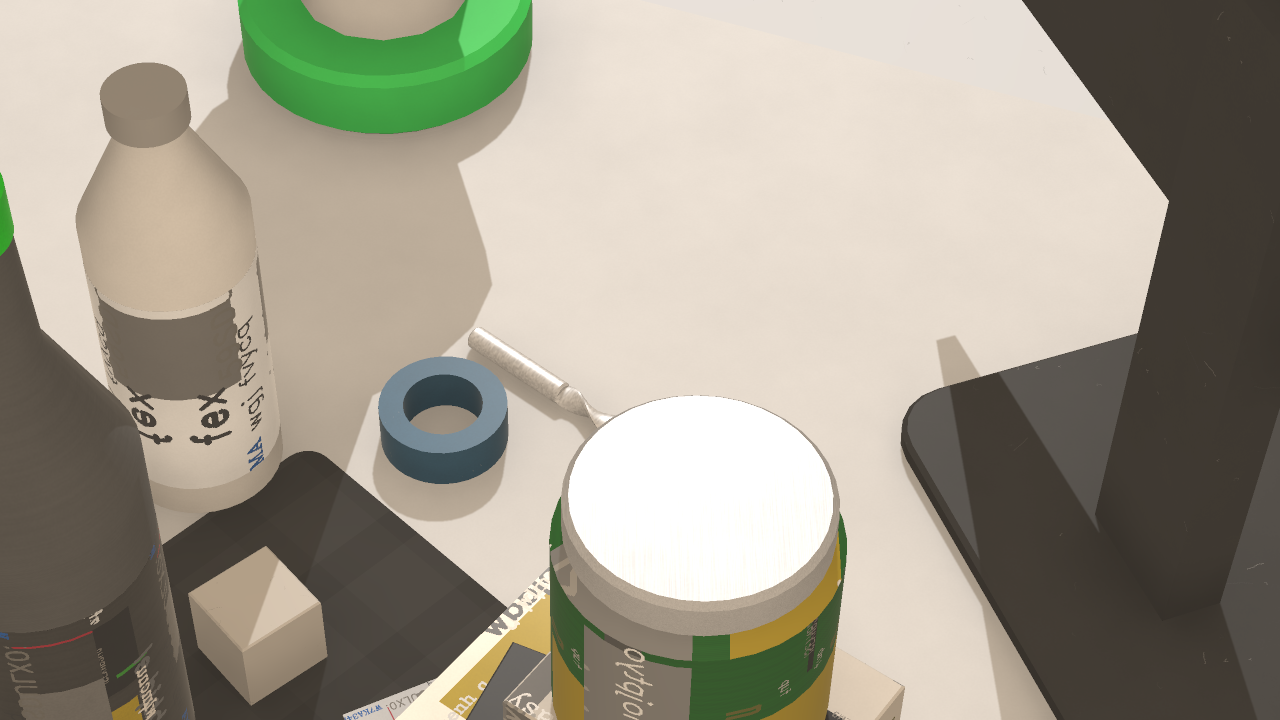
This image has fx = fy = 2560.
Operator: Who's farther from the camera here, the jar at <695, 568> or the cube at <258, 625>?
Robot: the cube
Operator: Length of the straight line joining the jar at <695, 568> and point <1051, 37>, in cm?
Robot: 37.8 centimeters
Operator: Which object lies further away from the lens, point <579, 23> or point <1265, 711>?
Robot: point <579, 23>
Operator: Is point <746, 39> less than 220 centimeters from the camera? Return a boolean.
Robot: true
